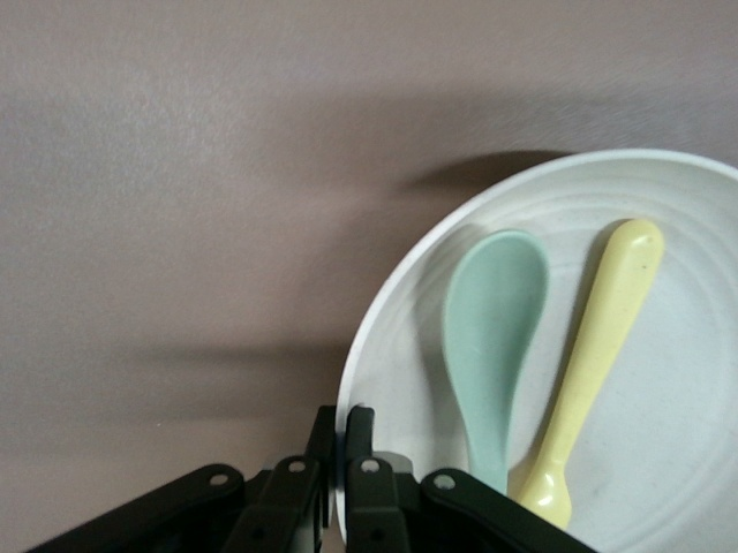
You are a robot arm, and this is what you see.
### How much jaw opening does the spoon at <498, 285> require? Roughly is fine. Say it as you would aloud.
thirty-three millimetres

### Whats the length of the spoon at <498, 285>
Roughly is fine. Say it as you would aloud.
eighty-seven millimetres

